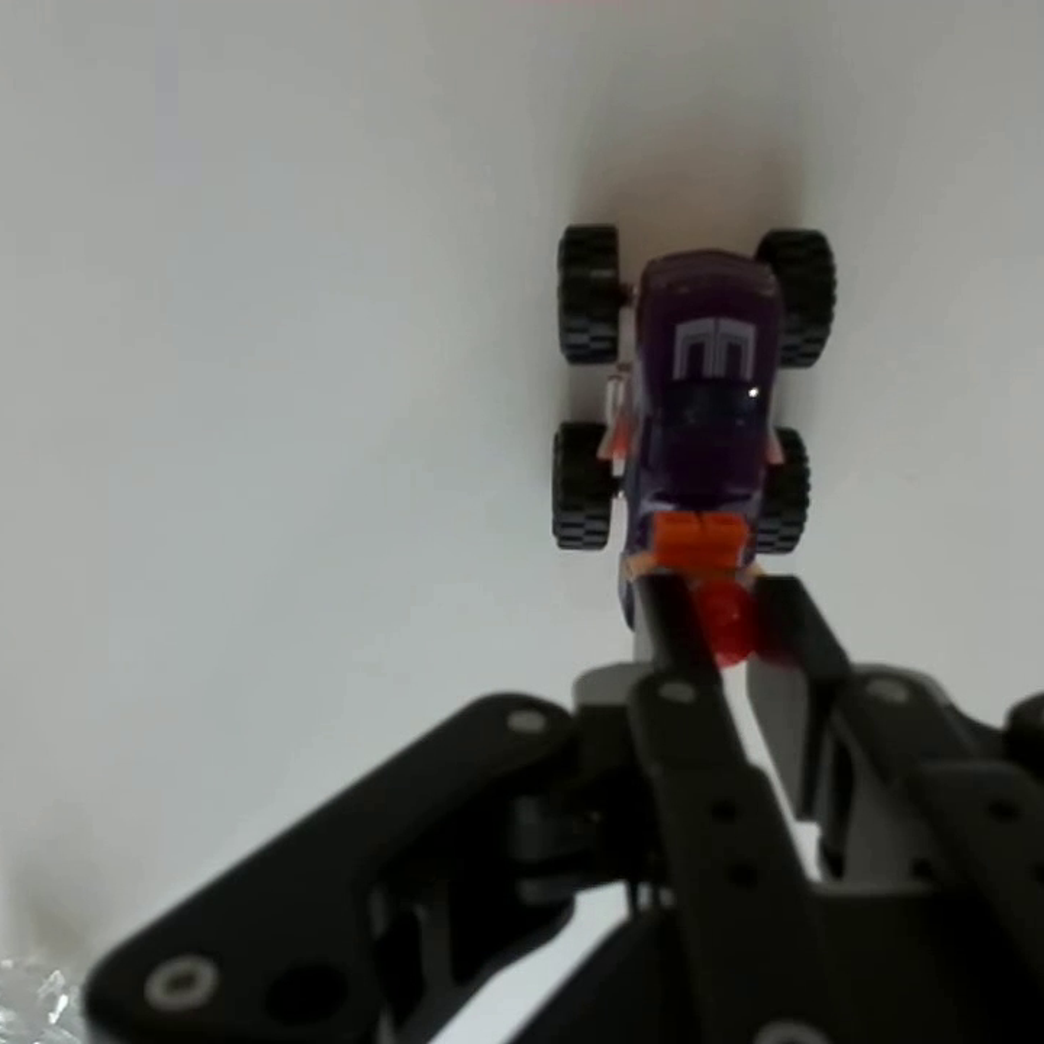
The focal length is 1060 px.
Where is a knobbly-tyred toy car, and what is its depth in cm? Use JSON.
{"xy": [690, 451], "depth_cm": 19.1}
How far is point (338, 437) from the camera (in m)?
0.236
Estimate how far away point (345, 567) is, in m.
0.247
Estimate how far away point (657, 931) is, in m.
0.090
